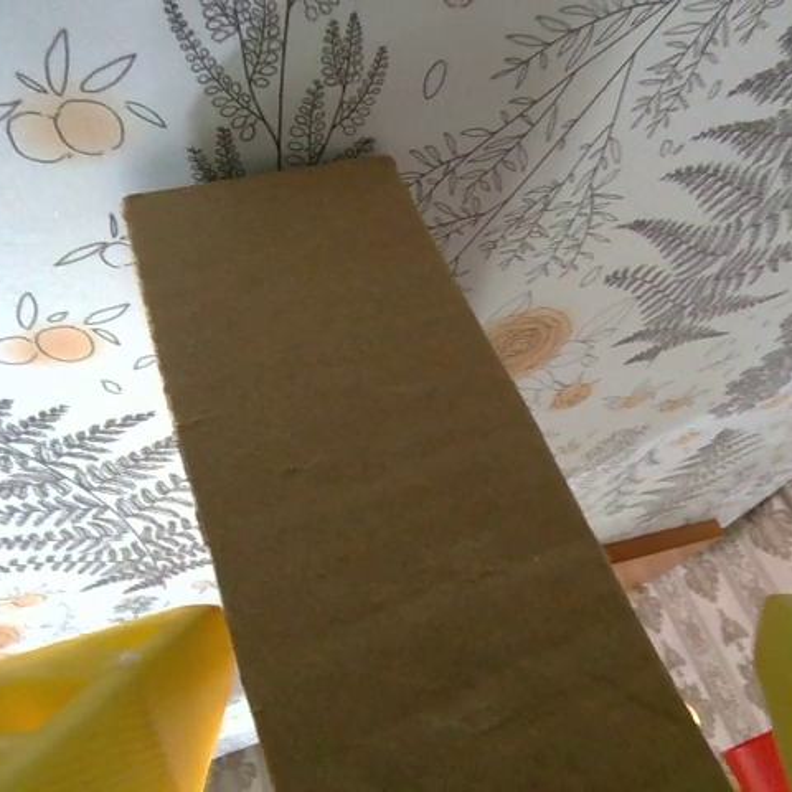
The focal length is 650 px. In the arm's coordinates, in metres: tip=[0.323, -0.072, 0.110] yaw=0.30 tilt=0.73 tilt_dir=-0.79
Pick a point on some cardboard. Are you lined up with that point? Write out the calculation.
Cardboard: pixel (439, 636)
Going straight down, the gripper lands at: (312, 194)
Error right in the picture ≈ -0.006 m (measured in the arm's xy plane; from this camera angle, the point appears right of the landing spot)
Error up in the picture ≈ 0.013 m (measured in the arm's xy plane; from this camera angle, the point appears below the landing spot)
Picture right, in the arm's axes = (cos(yaw), sin(yaw)) = (cos(0.30), sin(0.30)) = (0.955, 0.296)
Picture up, in the arm's axes = (-sin(yaw), cos(yaw)) = (-0.296, 0.955)
Move = error right × picture right + error up × picture up = -0.006 × (0.955, 0.296) + 0.013 × (-0.296, 0.955) = (-0.010, 0.011) m
Target = tip + move = (0.323, -0.072) + (-0.010, 0.011) = (0.313, -0.061) m
Length of the move = √((-0.010)² + 0.011²) = 0.015 m
Lined up (within 0.02 m)? 0.015 < 0.02, so yes
